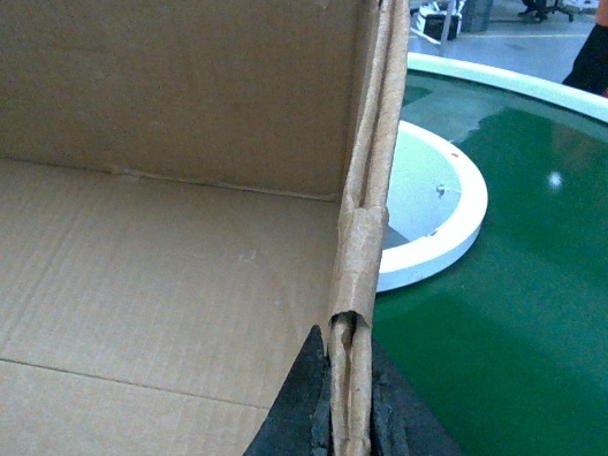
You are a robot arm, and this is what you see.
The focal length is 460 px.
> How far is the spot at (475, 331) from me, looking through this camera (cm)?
Depth: 52.8 centimeters.
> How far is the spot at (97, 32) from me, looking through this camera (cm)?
Depth: 23.9 centimeters.
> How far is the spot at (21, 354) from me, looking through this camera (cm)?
Depth: 26.6 centimeters.
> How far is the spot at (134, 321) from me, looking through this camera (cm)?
Depth: 27.8 centimeters.
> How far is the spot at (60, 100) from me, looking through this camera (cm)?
Depth: 28.8 centimeters.
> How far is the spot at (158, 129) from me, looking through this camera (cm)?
Depth: 29.7 centimeters.
